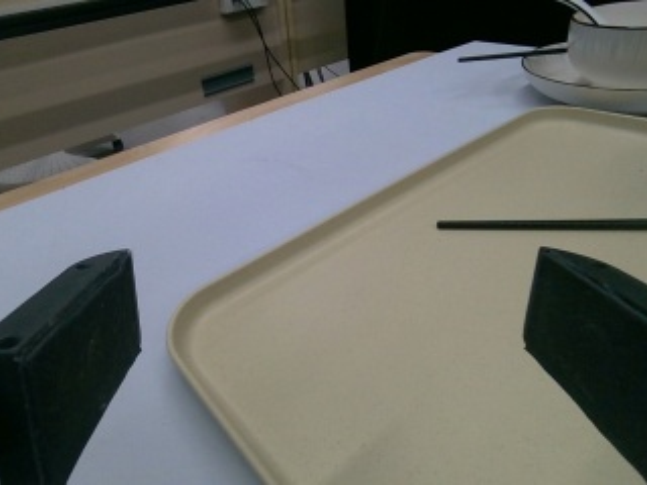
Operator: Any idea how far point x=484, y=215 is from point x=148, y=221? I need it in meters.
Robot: Approx. 0.227 m.
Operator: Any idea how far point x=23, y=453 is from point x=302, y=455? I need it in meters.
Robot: Approx. 0.118 m.
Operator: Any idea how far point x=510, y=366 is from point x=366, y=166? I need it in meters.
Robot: Approx. 0.203 m.
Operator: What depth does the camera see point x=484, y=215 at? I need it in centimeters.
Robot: Approx. 28.2 cm.
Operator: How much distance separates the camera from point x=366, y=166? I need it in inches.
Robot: Approx. 13.9 in.
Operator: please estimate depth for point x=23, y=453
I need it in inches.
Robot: Approx. 2.3 in.
